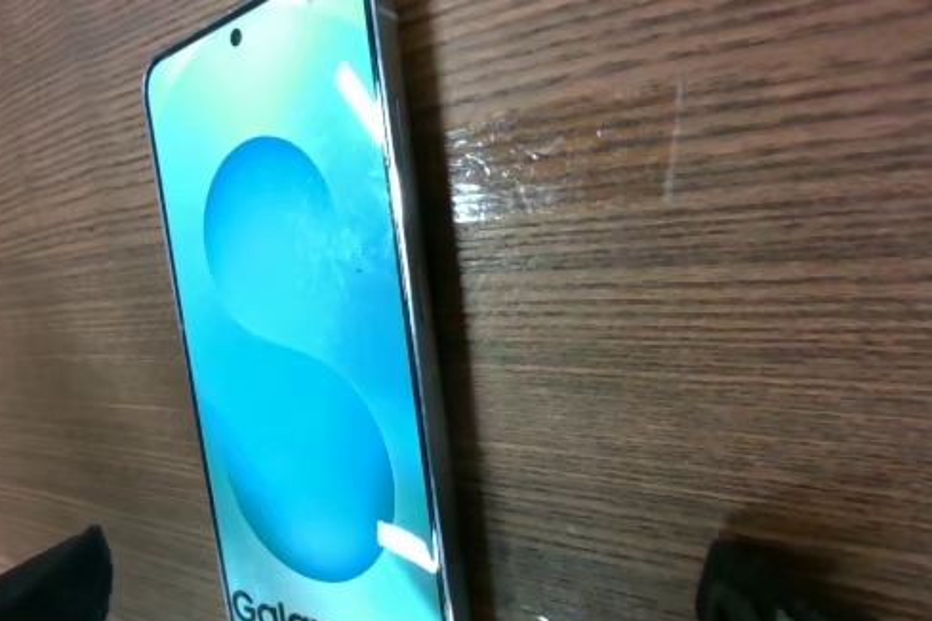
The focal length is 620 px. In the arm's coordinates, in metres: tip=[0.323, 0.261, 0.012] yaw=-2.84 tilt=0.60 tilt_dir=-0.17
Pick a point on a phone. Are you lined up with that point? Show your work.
Phone: pixel (271, 92)
Spot straight below the gripper: (483, 503)
Error right in the picture ≈ -0.044 m
Error up in the picture ≈ 0.078 m
Picture right, in the arm's axes = (cos(yaw), sin(yaw)) = (cos(-2.84), sin(-2.84)) = (-0.955, -0.297)
Picture up, in the arm's axes = (-sin(yaw), cos(yaw)) = (0.297, -0.955)
Move = error right × picture right + error up × picture up = -0.044 × (-0.955, -0.297) + 0.078 × (0.297, -0.955) = (0.065, -0.061) m
New position = tip + move = (0.323, 0.261) + (0.065, -0.061) = (0.388, 0.200) m
Distance to move = √(0.065² + (-0.061)²) = 0.089 m
Lined up (within 0.02 m)? 0.089 ≥ 0.02, so no
